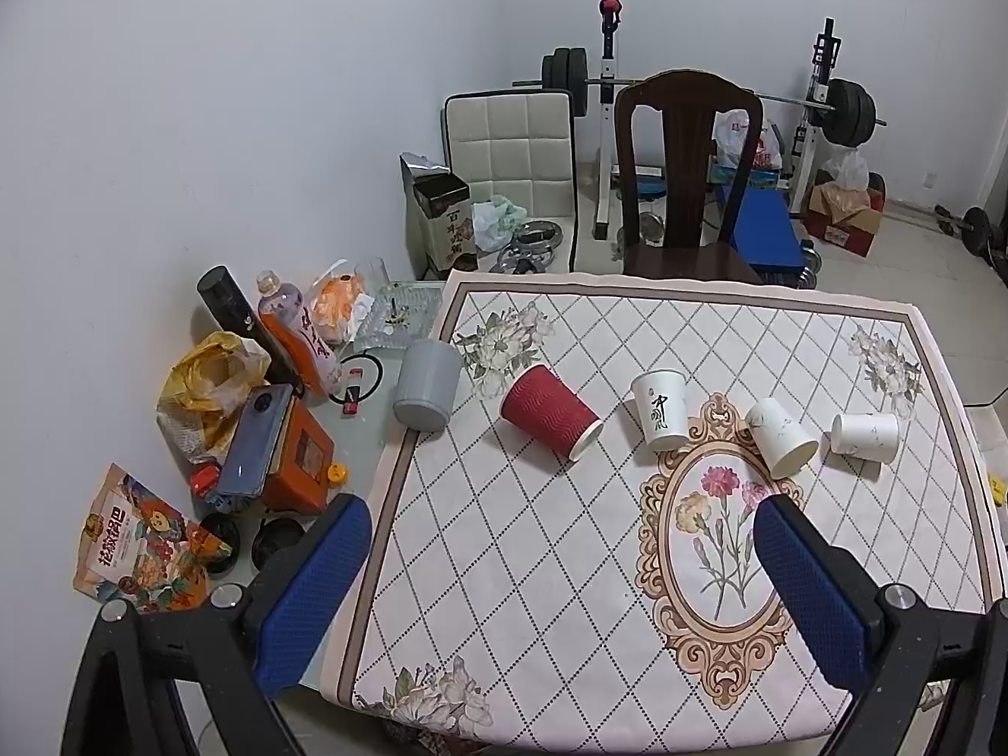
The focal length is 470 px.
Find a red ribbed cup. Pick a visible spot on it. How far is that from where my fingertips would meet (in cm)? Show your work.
Where the fingertips would meet: at (557, 482), depth ≈ 13.1 cm
Red ribbed cup: at (551, 411), depth ≈ 54.9 cm
Ahead = object depth - fingertip depth = 54.9 - 13.1 = 41.8 cm
Right of the fingertips ≈ -0.8 cm
Down from the fingertips ≈ 2.5 cm
Total distance = √(ahead² + right² + down²) = √(41.8² + (-0.8)² + 2.5²) = 41.9 cm
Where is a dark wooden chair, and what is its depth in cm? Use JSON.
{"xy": [690, 179], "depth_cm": 122.3}
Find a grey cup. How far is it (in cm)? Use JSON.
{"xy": [426, 382], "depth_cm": 58.0}
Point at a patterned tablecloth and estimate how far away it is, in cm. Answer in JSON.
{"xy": [556, 574], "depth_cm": 48.7}
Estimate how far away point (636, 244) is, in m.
1.396
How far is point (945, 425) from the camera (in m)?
0.557
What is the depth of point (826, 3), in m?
1.442
